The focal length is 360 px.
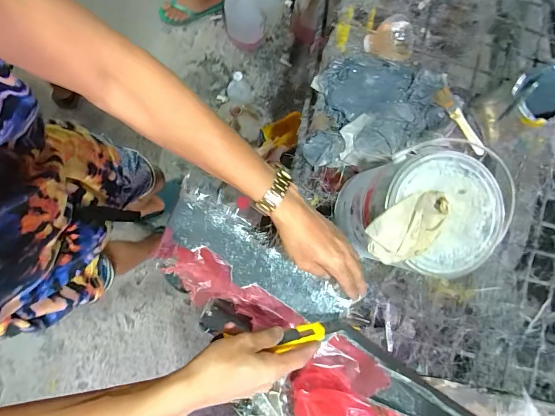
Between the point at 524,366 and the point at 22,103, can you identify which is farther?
the point at 524,366

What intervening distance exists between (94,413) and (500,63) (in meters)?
0.842

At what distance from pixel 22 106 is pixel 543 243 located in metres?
0.843

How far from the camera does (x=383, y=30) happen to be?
2.127ft

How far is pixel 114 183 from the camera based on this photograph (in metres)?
0.668

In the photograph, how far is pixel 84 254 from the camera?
0.562 m

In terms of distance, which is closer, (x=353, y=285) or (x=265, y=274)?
(x=353, y=285)

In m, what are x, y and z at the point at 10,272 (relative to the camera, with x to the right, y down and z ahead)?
(-0.261, 0.063, 0.347)

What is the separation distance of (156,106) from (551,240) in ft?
2.430

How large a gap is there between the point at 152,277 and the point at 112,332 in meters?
0.237

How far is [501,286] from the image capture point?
66.6 centimetres

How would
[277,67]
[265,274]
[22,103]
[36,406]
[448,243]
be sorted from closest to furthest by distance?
[36,406]
[22,103]
[448,243]
[265,274]
[277,67]

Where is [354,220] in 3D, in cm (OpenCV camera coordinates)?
(11.8, 1.9, 54.4)

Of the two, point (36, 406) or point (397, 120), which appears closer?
point (36, 406)

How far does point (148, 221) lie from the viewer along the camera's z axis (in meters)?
1.284

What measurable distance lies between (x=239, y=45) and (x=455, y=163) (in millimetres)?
1133

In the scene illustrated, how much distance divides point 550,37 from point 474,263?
54.2cm

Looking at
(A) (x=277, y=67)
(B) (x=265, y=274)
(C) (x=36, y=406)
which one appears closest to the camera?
(C) (x=36, y=406)

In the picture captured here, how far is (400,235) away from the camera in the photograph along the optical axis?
431 mm

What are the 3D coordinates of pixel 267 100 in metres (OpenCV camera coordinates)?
(-0.040, -0.413, 1.361)

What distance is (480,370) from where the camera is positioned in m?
0.660

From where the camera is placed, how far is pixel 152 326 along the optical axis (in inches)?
50.40

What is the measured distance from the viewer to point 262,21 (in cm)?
123.1
